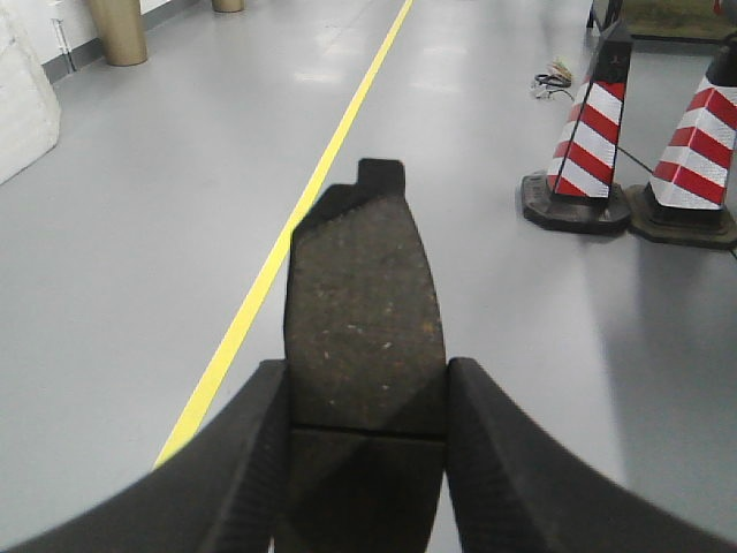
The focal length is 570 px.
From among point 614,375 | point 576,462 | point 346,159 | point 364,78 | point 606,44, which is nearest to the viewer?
point 576,462

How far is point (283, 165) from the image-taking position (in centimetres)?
237.2

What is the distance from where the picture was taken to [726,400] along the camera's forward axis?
55.36 inches

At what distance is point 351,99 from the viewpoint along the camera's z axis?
2.97 metres

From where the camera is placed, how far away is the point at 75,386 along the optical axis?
1.43m

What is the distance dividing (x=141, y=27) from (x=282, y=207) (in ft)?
6.55

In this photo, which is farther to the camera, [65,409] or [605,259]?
[605,259]

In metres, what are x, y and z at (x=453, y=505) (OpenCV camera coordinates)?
(0.018, 0.052, 0.121)

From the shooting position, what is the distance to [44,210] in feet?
6.88

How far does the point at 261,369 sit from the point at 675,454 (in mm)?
1420

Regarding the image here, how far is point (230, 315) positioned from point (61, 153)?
139.2 centimetres

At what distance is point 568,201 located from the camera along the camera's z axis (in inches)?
79.54

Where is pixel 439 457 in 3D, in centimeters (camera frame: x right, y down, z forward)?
(1.6, 4.3, 12.2)

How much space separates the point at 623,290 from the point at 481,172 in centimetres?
82.1

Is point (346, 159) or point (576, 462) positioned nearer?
point (576, 462)

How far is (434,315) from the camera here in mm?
130

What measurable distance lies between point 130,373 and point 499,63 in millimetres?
2846

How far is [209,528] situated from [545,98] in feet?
10.54

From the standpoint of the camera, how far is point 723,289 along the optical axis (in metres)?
1.76

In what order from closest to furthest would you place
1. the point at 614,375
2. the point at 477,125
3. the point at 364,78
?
the point at 614,375 → the point at 477,125 → the point at 364,78

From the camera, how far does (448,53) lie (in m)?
3.60

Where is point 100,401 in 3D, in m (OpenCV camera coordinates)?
(-0.644, 0.344, 1.391)

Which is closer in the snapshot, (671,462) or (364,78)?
(671,462)
